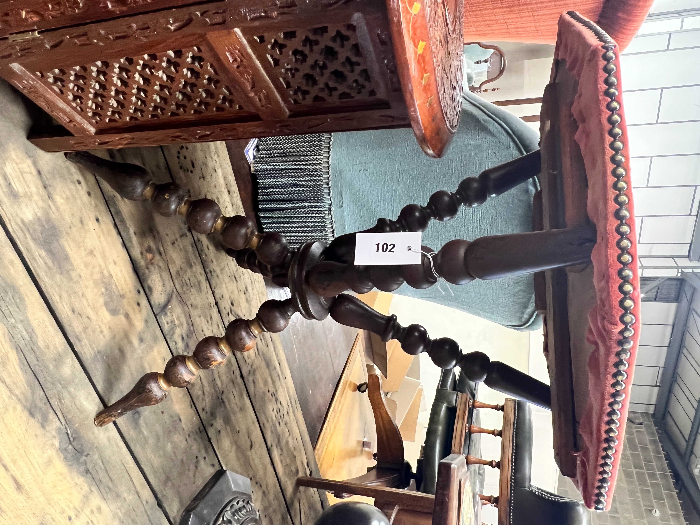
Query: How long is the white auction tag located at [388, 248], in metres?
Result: About 0.077 metres.
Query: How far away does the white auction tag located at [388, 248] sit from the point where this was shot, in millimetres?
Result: Approximately 693 millimetres.
